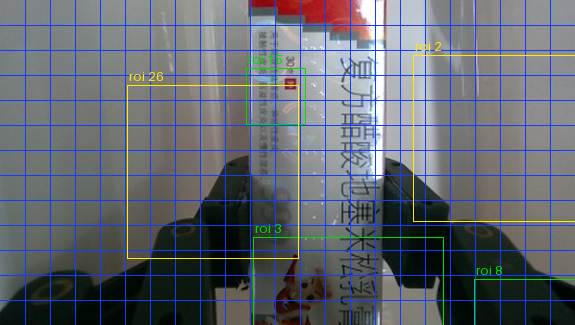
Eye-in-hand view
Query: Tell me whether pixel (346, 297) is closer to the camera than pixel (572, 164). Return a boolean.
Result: True
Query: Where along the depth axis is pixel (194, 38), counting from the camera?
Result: 6.6 inches.
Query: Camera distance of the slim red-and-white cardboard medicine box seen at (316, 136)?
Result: 3.3 inches.
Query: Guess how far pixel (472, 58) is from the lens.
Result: 6.7 inches.
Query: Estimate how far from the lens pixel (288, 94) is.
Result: 3.3 inches.
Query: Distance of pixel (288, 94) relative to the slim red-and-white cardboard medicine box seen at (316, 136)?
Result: 0.6 inches.
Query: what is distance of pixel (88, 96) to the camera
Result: 6.8 inches.
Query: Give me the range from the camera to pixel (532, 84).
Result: 6.7 inches.
